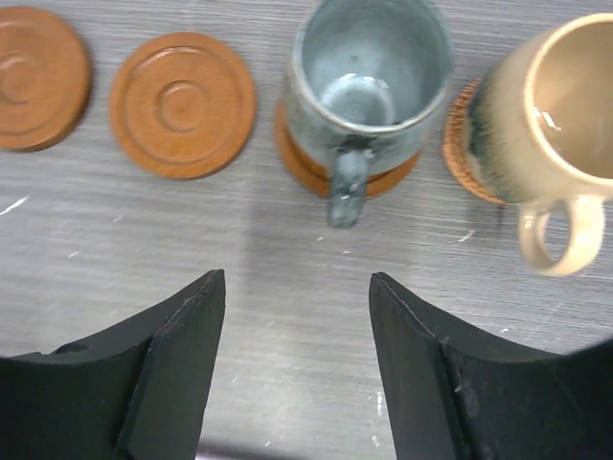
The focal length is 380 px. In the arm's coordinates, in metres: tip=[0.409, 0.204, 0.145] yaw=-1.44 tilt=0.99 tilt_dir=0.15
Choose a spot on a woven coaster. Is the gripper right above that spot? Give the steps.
Woven coaster: at (454, 153)
Going straight down, the gripper lands at: (304, 278)
Offset right in the picture ≈ 0.109 m
Offset up in the picture ≈ 0.088 m
Picture right, in the arm's axes = (cos(yaw), sin(yaw)) = (cos(-1.44), sin(-1.44)) = (0.130, -0.991)
Picture up, in the arm's axes = (-sin(yaw), cos(yaw)) = (0.991, 0.130)
Move = offset right · picture right + offset up · picture up = 0.109 · (0.130, -0.991) + 0.088 · (0.991, 0.130) = (0.101, -0.097) m
New position = tip + move = (0.409, 0.204) + (0.101, -0.097) = (0.510, 0.107) m
Distance to move = √(0.101² + (-0.097)²) = 0.140 m
Lined up (within 0.02 m)? 0.140 ≥ 0.02, so no
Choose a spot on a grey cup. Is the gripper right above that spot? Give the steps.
Grey cup: at (371, 67)
Going straight down, the gripper lands at: (304, 278)
Offset right in the picture ≈ 0.048 m
Offset up in the picture ≈ 0.143 m
Picture right, in the arm's axes = (cos(yaw), sin(yaw)) = (cos(-1.44), sin(-1.44)) = (0.130, -0.991)
Picture up, in the arm's axes = (-sin(yaw), cos(yaw)) = (0.991, 0.130)
Move = offset right · picture right + offset up · picture up = 0.048 · (0.130, -0.991) + 0.143 · (0.991, 0.130) = (0.148, -0.029) m
New position = tip + move = (0.409, 0.204) + (0.148, -0.029) = (0.557, 0.175) m
Distance to move = √(0.148² + (-0.029)²) = 0.151 m
Lined up (within 0.02 m)? 0.151 ≥ 0.02, so no
